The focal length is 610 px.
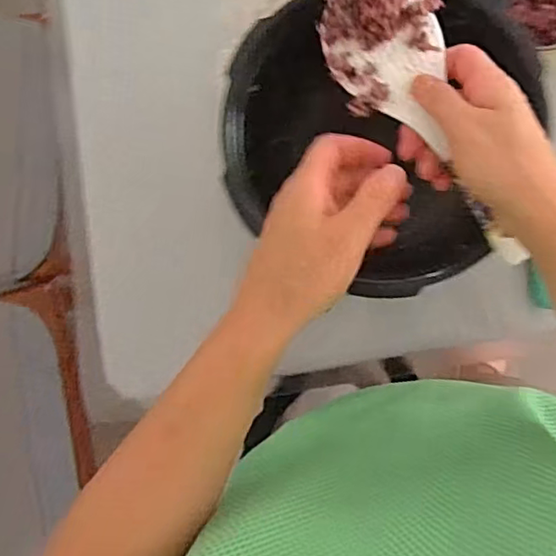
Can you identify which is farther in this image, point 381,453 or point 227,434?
point 381,453

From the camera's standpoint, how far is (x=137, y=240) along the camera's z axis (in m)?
0.615

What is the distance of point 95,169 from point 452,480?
434 millimetres

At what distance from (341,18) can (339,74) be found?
0.111ft

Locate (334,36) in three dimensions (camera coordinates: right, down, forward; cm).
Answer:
(3.2, -13.9, 33.5)

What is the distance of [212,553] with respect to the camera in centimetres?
30.5

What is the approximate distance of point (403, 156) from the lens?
359 millimetres

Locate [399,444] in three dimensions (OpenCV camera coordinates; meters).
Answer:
(0.076, 0.101, 0.382)

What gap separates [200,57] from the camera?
598mm

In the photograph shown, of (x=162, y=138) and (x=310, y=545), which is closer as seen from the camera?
(x=310, y=545)

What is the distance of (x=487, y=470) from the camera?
1.096 ft

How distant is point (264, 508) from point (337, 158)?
0.635 feet

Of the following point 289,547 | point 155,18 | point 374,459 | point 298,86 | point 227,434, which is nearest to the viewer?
point 289,547

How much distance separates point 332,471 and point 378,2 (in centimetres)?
26.4

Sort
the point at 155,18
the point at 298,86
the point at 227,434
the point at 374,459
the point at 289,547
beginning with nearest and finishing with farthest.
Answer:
the point at 289,547 < the point at 227,434 < the point at 374,459 < the point at 298,86 < the point at 155,18

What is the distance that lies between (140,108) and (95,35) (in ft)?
0.286

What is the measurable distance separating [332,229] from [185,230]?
335 mm

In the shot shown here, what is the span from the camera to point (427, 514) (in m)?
0.307

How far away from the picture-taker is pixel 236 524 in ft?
1.071

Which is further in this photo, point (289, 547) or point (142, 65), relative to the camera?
point (142, 65)

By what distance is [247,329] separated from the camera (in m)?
0.322

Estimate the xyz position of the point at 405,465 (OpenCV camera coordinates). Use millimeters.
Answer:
(74, 106, 359)

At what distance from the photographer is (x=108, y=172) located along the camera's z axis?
59.8 cm
